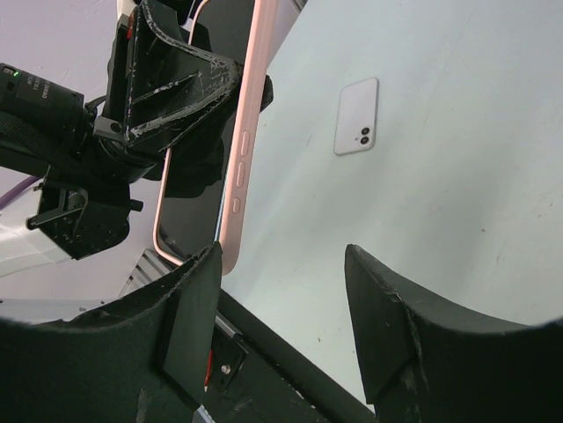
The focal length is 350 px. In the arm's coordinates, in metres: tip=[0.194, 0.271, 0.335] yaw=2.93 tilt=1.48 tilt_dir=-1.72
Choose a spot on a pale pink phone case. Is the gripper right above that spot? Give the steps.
Pale pink phone case: pixel (237, 176)
Where the gripper would land: (458, 357)
Gap right in the image ≈ -0.009 m
Gap up in the image ≈ 0.032 m
Image right, in the arm's axes = (cos(yaw), sin(yaw)) = (cos(2.93), sin(2.93)) = (-0.978, 0.210)
Image up, in the arm's axes = (-sin(yaw), cos(yaw)) = (-0.210, -0.978)
Move = gap right × image right + gap up × image up = -0.009 × (-0.978, 0.210) + 0.032 × (-0.210, -0.978) = (0.002, -0.033) m
Goal = tip + move = (0.194, 0.271) + (0.002, -0.033) = (0.196, 0.238) m
Distance to move = √(0.002² + (-0.033)²) = 0.033 m
Lined up (within 0.02 m)? 0.033 ≥ 0.02, so no
